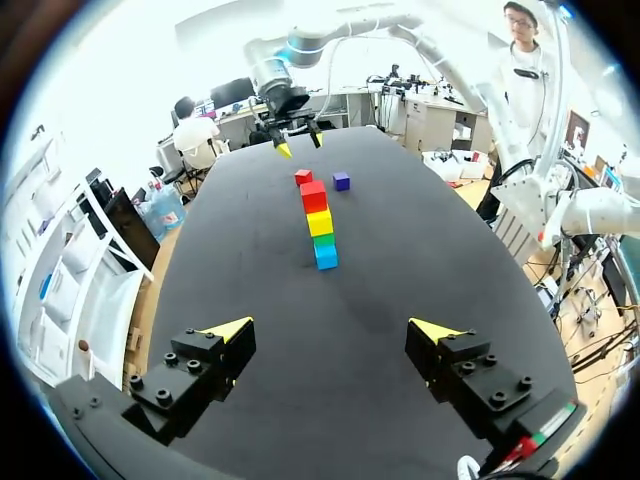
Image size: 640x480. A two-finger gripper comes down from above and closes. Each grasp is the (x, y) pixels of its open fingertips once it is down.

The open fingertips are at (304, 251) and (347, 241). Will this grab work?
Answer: No

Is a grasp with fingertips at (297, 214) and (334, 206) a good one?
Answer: Yes

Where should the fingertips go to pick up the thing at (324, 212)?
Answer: [[297, 217], [335, 208]]

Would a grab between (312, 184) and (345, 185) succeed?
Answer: No

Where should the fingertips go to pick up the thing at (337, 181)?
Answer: [[330, 187], [351, 182]]

